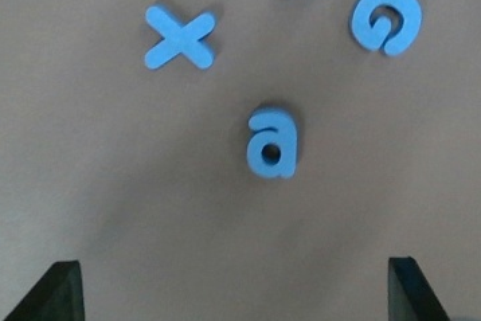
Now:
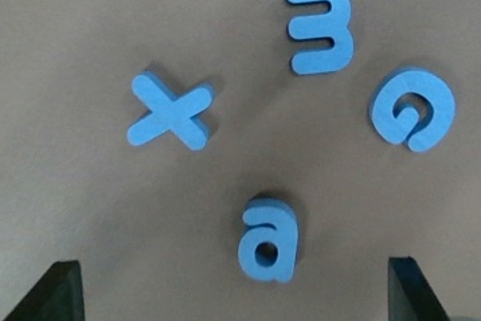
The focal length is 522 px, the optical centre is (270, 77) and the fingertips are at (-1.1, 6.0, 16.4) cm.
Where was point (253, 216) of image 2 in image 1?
[257, 122]
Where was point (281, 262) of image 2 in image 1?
[284, 161]
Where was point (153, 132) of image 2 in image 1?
[167, 56]
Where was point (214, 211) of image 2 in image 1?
[223, 122]
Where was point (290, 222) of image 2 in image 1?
[290, 125]
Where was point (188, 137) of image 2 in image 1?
[197, 58]
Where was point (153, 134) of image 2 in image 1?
[167, 58]
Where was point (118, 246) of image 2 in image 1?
[142, 161]
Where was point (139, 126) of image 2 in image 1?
[154, 52]
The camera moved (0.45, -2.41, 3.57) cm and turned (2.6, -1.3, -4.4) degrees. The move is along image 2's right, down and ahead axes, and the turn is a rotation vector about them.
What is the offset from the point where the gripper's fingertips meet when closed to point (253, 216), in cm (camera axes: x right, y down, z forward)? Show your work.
In image 1: (257, 122)
Lens distortion: small
Without the rotation = (257, 122) rotated by (-2.6, 1.3, 4.4) degrees = (264, 145)
Shift in y = 145 - 216 = -71 px
Pixels from centre = 145 - 77 = 68 px
Depth = (focal length * move down - pixels from centre * move ahead) / shift = (522 * (-2.41) - 68 * 3.57) / (-71) = (-1258.02 - 242.76) / (-71) = -1500.78 / (-71) = 21.1 cm
Right of the camera = (x - centre x) * depth / focal length = (253 - 270) * 21.1 / 522 = -0.7 cm
Down from the camera = (y - centre y) * depth / focal length = (216 - 77) * 21.1 / 522 = 5.6 cm
From the fingertips = (right, down, depth) - fingertips = (-0.7, 5.6, 21.1) - (-1.1, 6.0, 16.4) = (0.4, -0.4, 4.7) cm
If I closed now, would that point be between the fingertips? no
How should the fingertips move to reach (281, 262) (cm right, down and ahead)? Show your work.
In image 1: (284, 161)
Lens distortion: small
Without the rotation = (284, 161) rotated by (-2.6, 1.3, 4.4) degrees = (289, 187)
Shift in y = 187 - 262 = -75 px
Pixels from centre = 187 - 77 = 110 px
Depth = (focal length * move down - pixels from centre * move ahead) / shift = (522 * (-2.41) - 110 * 3.57) / (-75) = (-1258.02 - 392.7) / (-75) = -1650.72 / (-75) = 22.0 cm
Right of the camera = (x - centre x) * depth / focal length = (281 - 270) * 22.0 / 522 = 0.5 cm
Down from the camera = (y - centre y) * depth / focal length = (262 - 77) * 22.0 / 522 = 7.8 cm
From the fingertips = (right, down, depth) - fingertips = (0.5, 7.8, 22.0) - (-1.1, 6.0, 16.4) = (1.6, 1.8, 5.6) cm
If I closed now, would that point be between the fingertips? no
